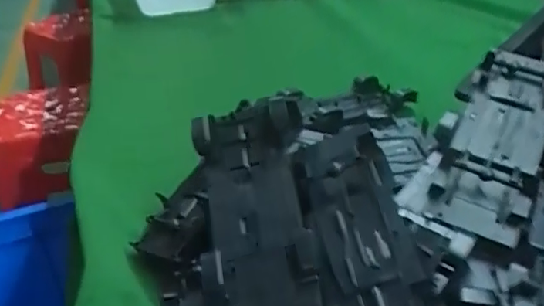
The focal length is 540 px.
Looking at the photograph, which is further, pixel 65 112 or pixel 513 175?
pixel 65 112

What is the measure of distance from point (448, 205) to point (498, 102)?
4.43 inches

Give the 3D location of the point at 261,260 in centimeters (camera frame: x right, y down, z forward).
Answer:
(-0.7, 7.6, 38.1)

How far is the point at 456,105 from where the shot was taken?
19.96 inches

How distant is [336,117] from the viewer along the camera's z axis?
0.59 meters

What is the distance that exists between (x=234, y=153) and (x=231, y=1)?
0.68m

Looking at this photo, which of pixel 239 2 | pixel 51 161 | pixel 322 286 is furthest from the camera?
pixel 51 161

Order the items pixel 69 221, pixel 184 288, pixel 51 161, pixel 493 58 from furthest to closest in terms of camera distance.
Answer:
pixel 51 161 → pixel 69 221 → pixel 493 58 → pixel 184 288

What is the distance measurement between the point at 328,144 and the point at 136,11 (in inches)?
30.70

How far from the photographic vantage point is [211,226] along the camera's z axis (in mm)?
413

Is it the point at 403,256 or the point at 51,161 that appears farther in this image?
the point at 51,161

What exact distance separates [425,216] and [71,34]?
2000 millimetres

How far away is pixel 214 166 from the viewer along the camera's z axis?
0.45m

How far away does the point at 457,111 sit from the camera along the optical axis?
0.49 m

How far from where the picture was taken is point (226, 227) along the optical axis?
0.41 metres

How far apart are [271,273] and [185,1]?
82.1 centimetres

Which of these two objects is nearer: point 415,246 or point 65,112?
point 415,246

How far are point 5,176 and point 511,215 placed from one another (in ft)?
4.28

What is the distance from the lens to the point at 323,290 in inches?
13.92

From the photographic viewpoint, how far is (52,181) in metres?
1.38

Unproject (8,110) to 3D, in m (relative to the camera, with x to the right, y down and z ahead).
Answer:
(-0.699, -0.111, 1.433)

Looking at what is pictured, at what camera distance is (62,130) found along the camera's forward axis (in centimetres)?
123.3

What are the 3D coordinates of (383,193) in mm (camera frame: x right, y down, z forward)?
(83, 30, 395)
